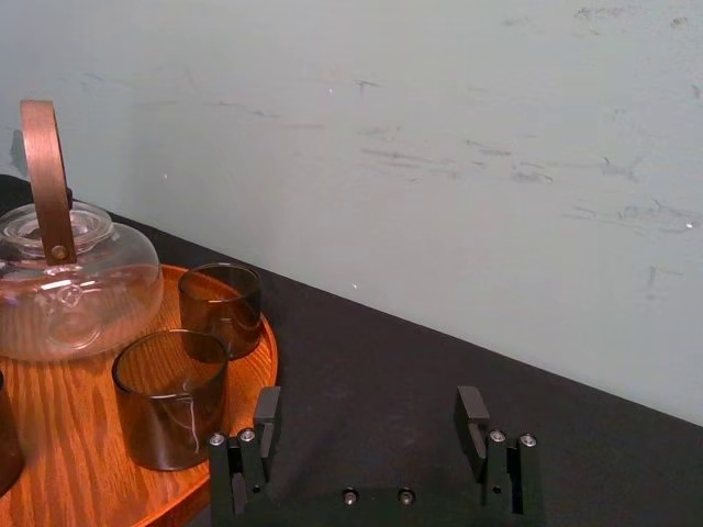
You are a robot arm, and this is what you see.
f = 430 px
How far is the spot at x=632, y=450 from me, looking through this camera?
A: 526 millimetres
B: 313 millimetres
B
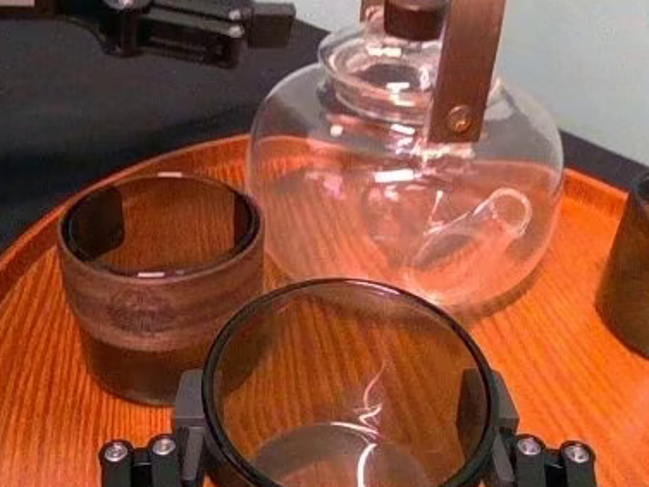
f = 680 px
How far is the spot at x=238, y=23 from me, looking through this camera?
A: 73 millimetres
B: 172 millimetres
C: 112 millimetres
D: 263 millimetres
D
